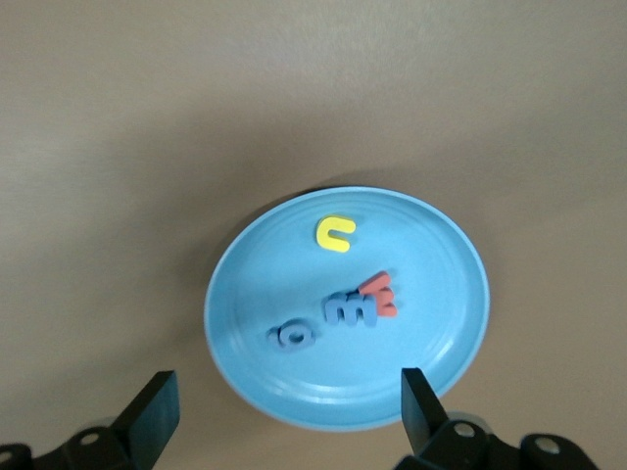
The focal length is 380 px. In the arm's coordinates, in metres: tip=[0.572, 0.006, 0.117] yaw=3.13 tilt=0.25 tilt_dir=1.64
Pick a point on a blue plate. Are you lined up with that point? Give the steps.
Blue plate: pixel (275, 278)
Spot straight below the gripper: (295, 264)
Gap right in the picture: about -0.015 m
Gap up in the picture: about -0.011 m
Picture right, in the arm's axes = (cos(yaw), sin(yaw)) = (cos(3.13), sin(3.13)) = (-1.000, 0.012)
Picture up, in the arm's axes = (-sin(yaw), cos(yaw)) = (-0.012, -1.000)
Move = gap right * picture right + gap up * picture up = -0.015 * (-1.000, 0.012) + (-0.011) * (-0.012, -1.000) = (0.015, 0.011) m
Goal = tip + move = (0.572, 0.006) + (0.015, 0.011) = (0.587, 0.017) m
Distance to move = sqrt(0.015^2 + 0.011^2) = 0.019 m
Lined up (within 0.02 m)? 0.019 < 0.02, so yes
